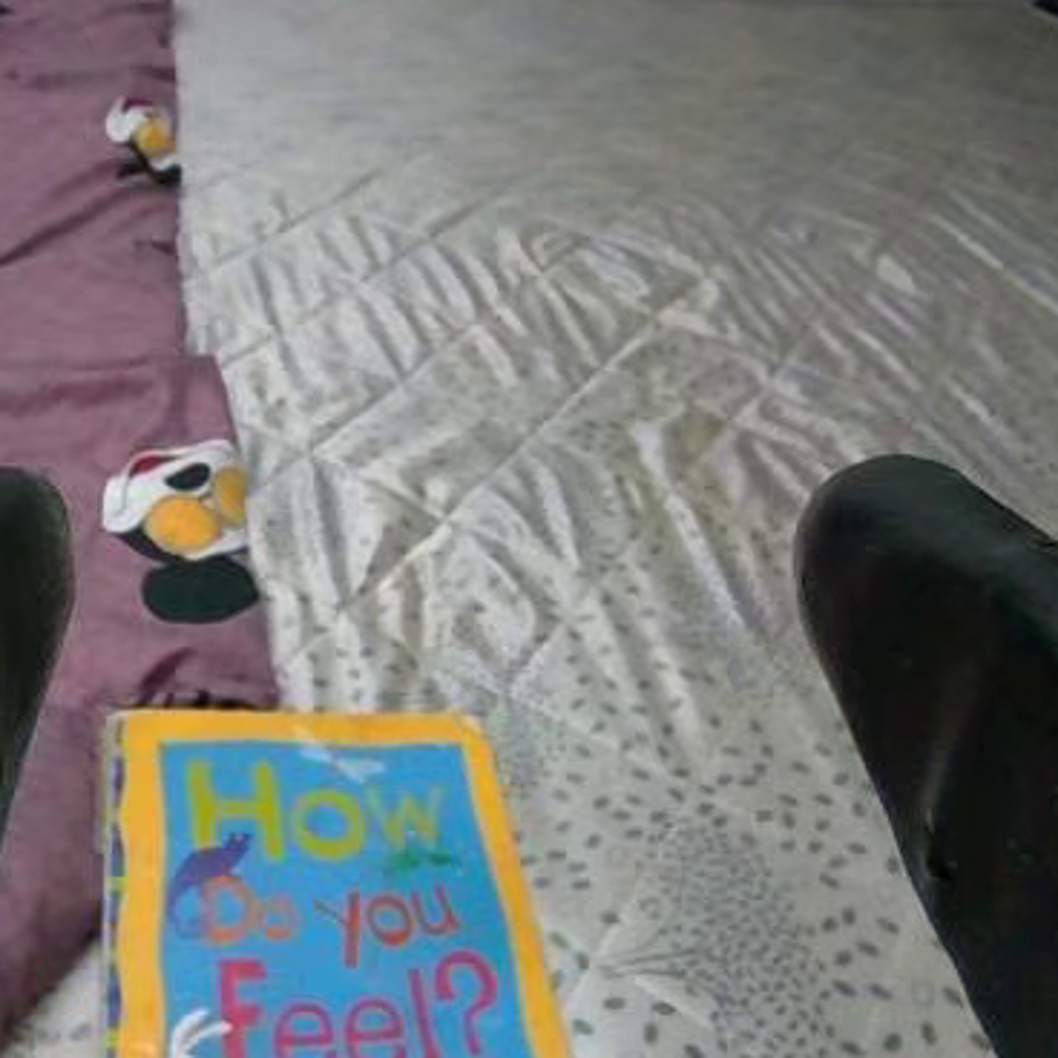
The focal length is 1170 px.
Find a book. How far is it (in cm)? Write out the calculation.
Pixel: (332, 981)
Opposite edges: (104, 931), (536, 931)
Size in pixels = 536 - 104 = 432 px
Physical size: about 15.8 cm
Distance = focal length * physical size / size in pixels = 1170 * 15.8 / 432 = 42.8 cm
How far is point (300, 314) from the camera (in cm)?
77.8
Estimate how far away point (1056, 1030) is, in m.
0.070
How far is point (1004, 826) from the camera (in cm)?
7.4
